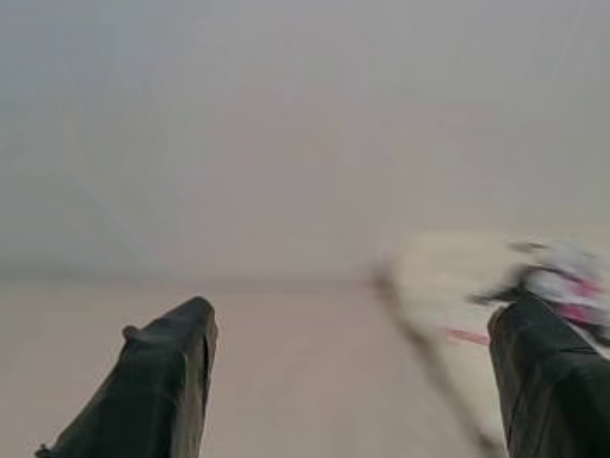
Pixel <72, 9> has a depth from the camera of 0.823 m.
Seen from the camera, pixel <118, 169> lies at a depth of 0.896 m.
Pixel <0, 57> and pixel <118, 169> are 0.193 m apart.
When pixel <476, 395> and pixel <36, 164> are compared by distance to the camera, the closer is pixel <476, 395>.
